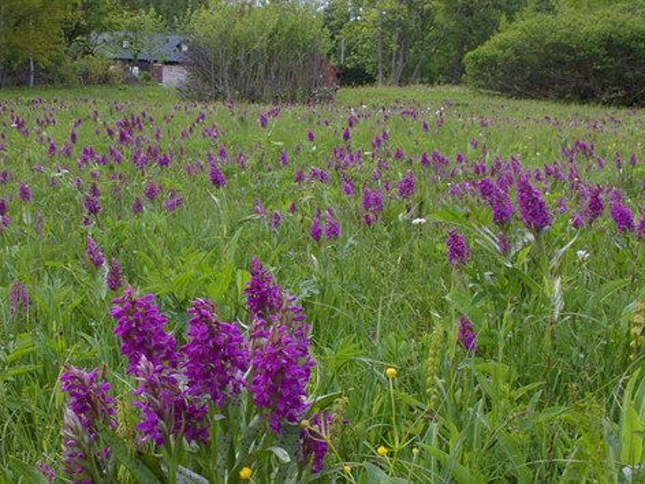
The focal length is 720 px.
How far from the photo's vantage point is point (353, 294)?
2.72 metres

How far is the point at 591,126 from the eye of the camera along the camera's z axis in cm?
1080

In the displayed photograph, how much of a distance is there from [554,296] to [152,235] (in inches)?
74.7

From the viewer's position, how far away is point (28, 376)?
206 cm

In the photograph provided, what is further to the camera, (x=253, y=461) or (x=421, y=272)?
(x=421, y=272)

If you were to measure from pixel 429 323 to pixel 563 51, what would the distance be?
26.1 metres

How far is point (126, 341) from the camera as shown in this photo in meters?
1.28

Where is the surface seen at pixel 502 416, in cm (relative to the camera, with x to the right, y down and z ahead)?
(42, 41, 169)

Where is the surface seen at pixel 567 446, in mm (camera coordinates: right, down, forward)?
(576, 480, 1694)

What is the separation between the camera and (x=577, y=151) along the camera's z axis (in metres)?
7.06

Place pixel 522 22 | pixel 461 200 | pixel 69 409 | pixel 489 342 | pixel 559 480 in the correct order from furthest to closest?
pixel 522 22 > pixel 461 200 > pixel 489 342 > pixel 559 480 > pixel 69 409

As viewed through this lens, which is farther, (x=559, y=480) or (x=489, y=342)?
(x=489, y=342)

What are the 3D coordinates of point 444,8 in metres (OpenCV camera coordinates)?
(10.53, -20.06, 62.08)

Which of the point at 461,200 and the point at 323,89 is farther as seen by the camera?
the point at 323,89

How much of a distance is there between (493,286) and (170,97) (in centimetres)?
2199

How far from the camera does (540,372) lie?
2075mm

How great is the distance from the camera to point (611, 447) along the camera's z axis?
144cm

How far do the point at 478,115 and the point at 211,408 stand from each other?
42.0 feet

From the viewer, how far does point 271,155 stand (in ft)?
21.2

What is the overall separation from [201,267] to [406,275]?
87 cm

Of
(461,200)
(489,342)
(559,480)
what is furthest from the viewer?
(461,200)

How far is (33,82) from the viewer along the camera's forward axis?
127ft

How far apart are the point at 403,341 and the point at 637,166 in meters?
4.48
